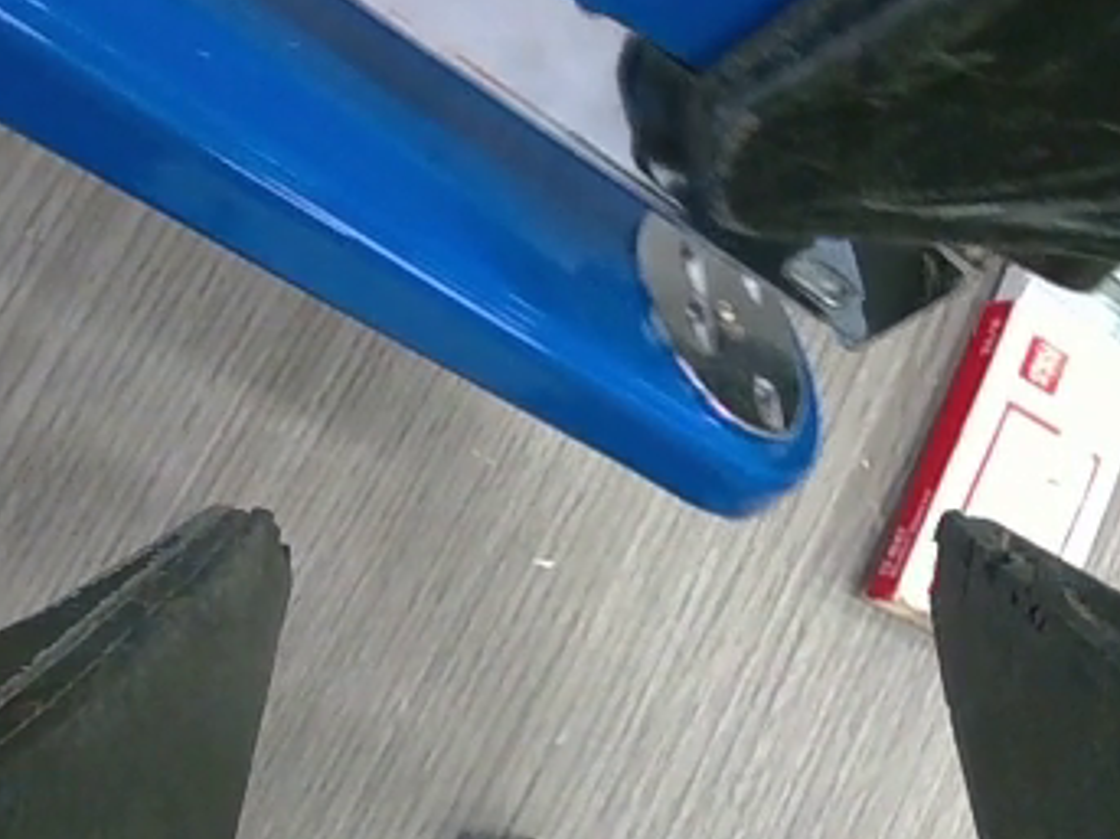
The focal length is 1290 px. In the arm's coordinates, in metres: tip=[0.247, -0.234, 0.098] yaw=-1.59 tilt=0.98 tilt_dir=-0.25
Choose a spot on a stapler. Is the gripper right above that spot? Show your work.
Stapler: at (334, 119)
Going straight down, the gripper lands at: (453, 518)
Offset right in the picture ≈ -0.036 m
Offset up in the picture ≈ 0.036 m
Picture right, in the arm's axes = (cos(yaw), sin(yaw)) = (cos(-1.59), sin(-1.59)) = (-0.019, -1.000)
Picture up, in the arm's axes = (-sin(yaw), cos(yaw)) = (1.000, -0.019)
Move = offset right × picture right + offset up × picture up = -0.036 × (-0.019, -1.000) + 0.036 × (1.000, -0.019) = (0.037, 0.035) m
Goal = tip + move = (0.247, -0.234) + (0.037, 0.035) = (0.284, -0.199) m
Length of the move = √(0.037² + 0.035²) = 0.051 m
Lined up (within 0.02 m)? 0.051 ≥ 0.02, so no
